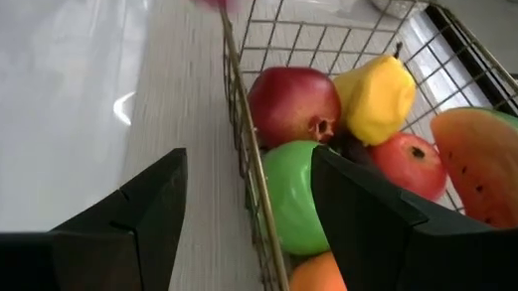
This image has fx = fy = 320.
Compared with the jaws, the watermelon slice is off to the right.
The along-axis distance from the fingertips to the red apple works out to 14.3 cm.
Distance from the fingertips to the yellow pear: 16.9 cm.
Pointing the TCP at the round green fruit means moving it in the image down.
